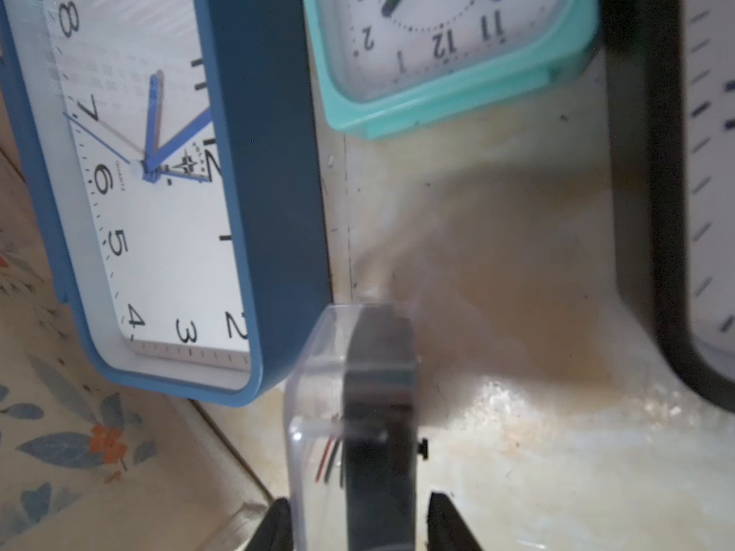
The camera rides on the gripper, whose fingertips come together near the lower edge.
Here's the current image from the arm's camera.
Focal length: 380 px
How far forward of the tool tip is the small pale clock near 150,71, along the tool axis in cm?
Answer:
8 centimeters.
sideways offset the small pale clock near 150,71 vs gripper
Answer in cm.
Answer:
7 centimeters to the left.
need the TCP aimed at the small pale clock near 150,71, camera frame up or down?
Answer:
Up.
